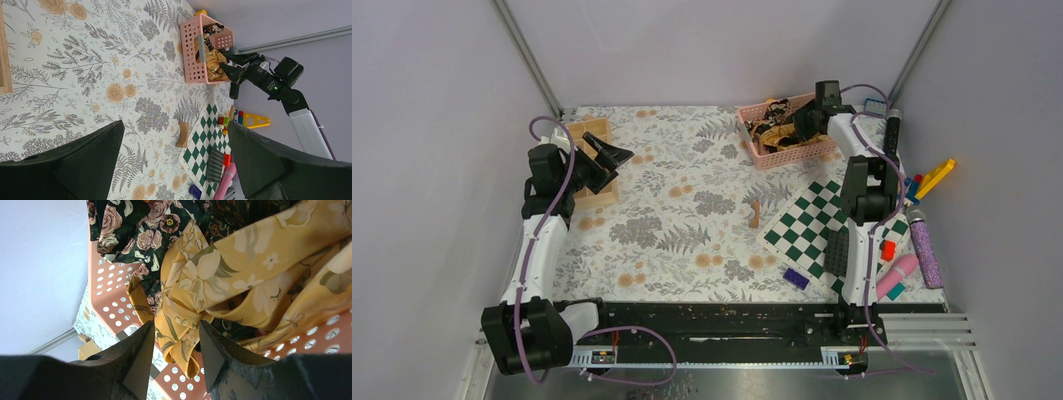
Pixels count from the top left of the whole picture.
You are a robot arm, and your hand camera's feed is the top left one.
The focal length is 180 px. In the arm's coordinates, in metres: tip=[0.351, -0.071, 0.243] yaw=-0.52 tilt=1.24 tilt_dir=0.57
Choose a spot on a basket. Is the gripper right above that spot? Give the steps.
Basket: at (191, 54)
Where the gripper would land: (59, 123)
Offset right in the picture ≈ 0.338 m
Offset up in the picture ≈ 0.214 m
Picture right, in the arm's axes = (cos(yaw), sin(yaw)) = (cos(-0.52), sin(-0.52)) = (0.868, -0.497)
Picture up, in the arm's axes = (-sin(yaw), cos(yaw)) = (0.497, 0.868)
Move = offset right × picture right + offset up × picture up = 0.338 × (0.868, -0.497) + 0.214 × (0.497, 0.868) = (0.400, 0.018) m
Goal = tip + move = (0.351, -0.071) + (0.400, 0.018) = (0.751, -0.053) m
Length of the move = √(0.400² + 0.018²) = 0.400 m
Lined up (within 0.02 m)? 0.400 ≥ 0.02, so no
